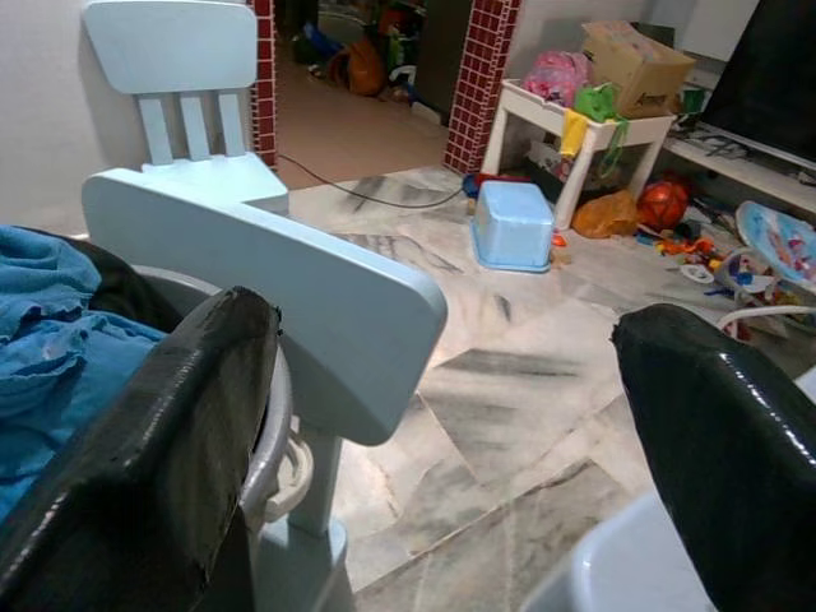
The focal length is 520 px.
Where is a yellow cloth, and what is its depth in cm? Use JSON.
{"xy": [576, 124], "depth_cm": 170.0}
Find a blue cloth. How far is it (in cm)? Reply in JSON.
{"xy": [69, 357], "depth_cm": 28.5}
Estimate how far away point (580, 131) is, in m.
1.708
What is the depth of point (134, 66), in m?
1.186
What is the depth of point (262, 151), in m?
1.508
